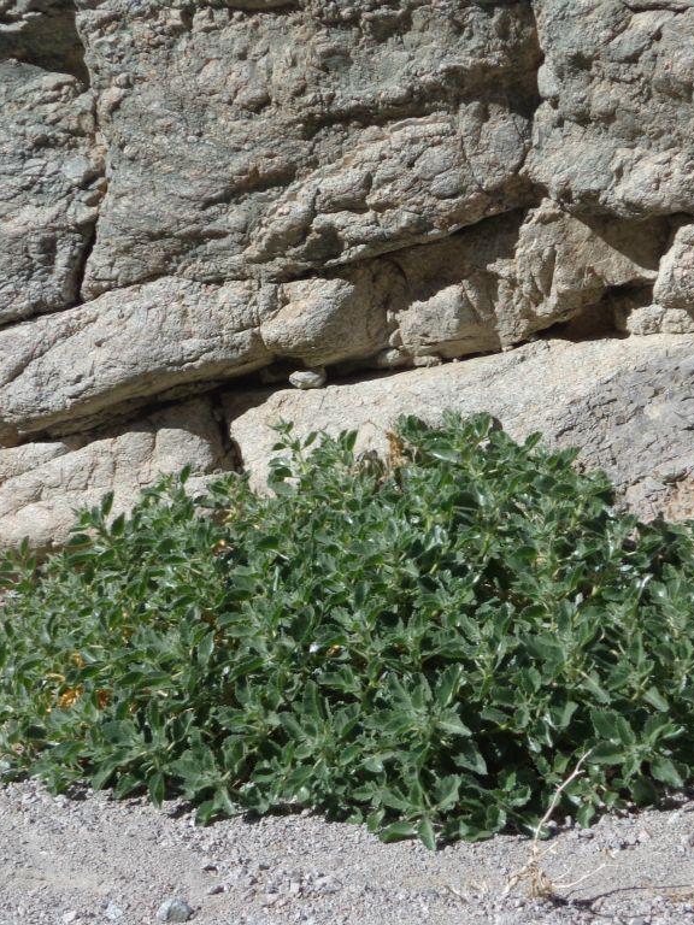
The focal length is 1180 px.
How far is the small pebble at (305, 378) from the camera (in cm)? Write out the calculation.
Opposite edges: (288, 379), (327, 379)
True size ≈ 14.9 cm
Apparent size = 327 - 288 = 39 px
Depth = focal length · true size / apparent size = 1180 · 14.9 / 39 = 450.8 cm
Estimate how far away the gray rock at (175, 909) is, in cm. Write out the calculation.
Opposite edges: (156, 912), (194, 912)
True size ≈ 8.7 cm
Apparent size = 194 - 156 = 38 px
Depth = focal length · true size / apparent size = 1180 · 8.7 / 38 = 270.2 cm
